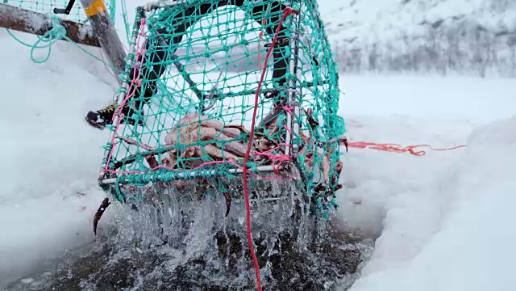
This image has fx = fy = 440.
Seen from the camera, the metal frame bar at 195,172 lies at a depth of 1.66 m.
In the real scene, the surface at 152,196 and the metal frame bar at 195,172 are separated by 0.32 m, point to point.
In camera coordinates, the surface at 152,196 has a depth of 1.87 m.
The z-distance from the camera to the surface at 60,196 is 2.31 m.
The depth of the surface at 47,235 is 2.05 m.
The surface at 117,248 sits 2.01 m from the camera.
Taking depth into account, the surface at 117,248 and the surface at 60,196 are 0.54 m apart.
